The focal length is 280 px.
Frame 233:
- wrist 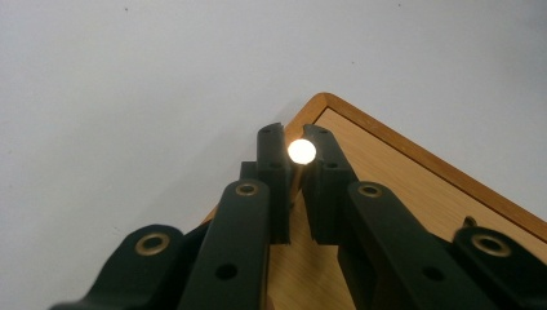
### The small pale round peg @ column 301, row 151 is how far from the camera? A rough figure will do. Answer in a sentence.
The range from the camera to the small pale round peg @ column 301, row 151 is 10 cm.

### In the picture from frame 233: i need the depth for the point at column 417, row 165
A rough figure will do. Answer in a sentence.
The point at column 417, row 165 is at a depth of 15 cm.

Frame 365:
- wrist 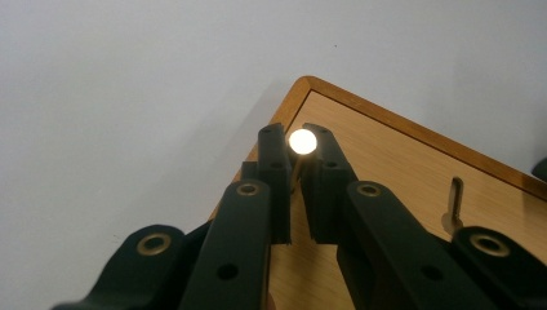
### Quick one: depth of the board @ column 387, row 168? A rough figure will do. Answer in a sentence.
The board @ column 387, row 168 lies at roughly 12 cm from the camera.

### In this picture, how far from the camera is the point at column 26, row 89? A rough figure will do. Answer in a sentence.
The z-distance from the camera to the point at column 26, row 89 is 12 cm.

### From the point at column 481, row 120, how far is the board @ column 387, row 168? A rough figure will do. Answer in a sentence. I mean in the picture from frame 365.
The distance separating the point at column 481, row 120 and the board @ column 387, row 168 is roughly 13 cm.

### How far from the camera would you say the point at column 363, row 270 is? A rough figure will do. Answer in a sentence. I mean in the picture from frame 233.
Relative to the camera, the point at column 363, row 270 sits at a depth of 7 cm.

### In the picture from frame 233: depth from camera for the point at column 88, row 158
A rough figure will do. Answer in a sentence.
The depth of the point at column 88, row 158 is 13 cm.

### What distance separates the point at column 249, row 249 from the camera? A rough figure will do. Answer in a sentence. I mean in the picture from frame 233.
The scene depth at the point at column 249, row 249 is 6 cm.

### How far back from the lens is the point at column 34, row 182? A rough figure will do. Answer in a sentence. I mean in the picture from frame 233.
The camera sees the point at column 34, row 182 at a depth of 12 cm.

